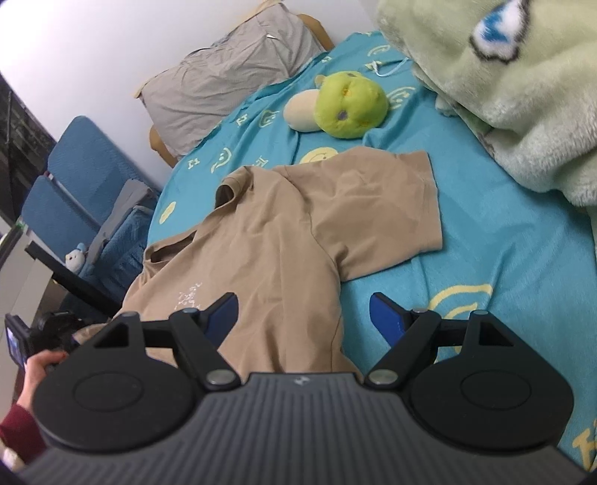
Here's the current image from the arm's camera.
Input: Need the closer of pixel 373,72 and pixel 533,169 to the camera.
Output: It looks like pixel 533,169 is nearer.
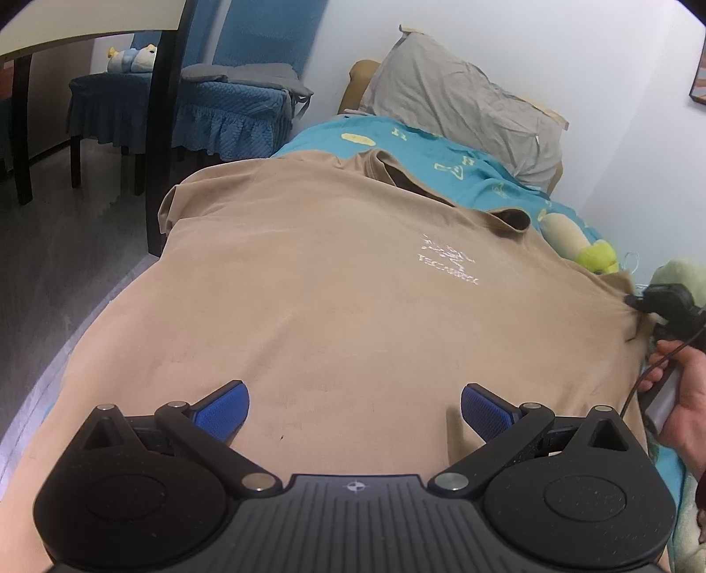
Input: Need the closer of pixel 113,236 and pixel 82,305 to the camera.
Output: It looks like pixel 82,305 is nearer.
